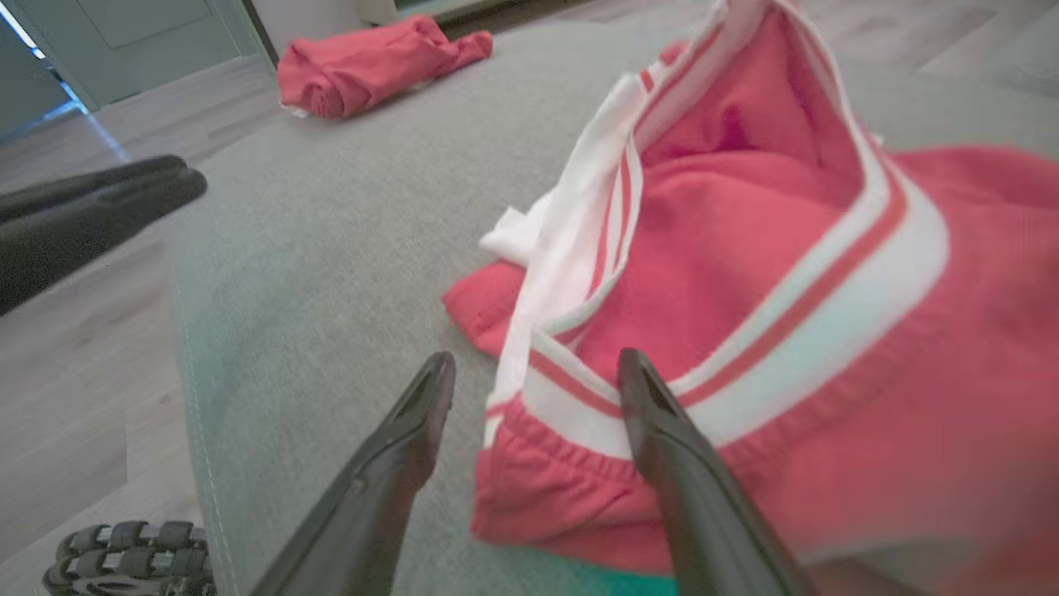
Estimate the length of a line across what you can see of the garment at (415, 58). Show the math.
Actual span ~ 19.0 cm
Edge pixels: (279, 86), (491, 44)
Span in the image = sqrt((491 - 279)**2 + (86 - 44)**2) = 216 px
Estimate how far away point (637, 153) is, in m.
0.140
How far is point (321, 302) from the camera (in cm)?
19.2
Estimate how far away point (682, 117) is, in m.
0.144
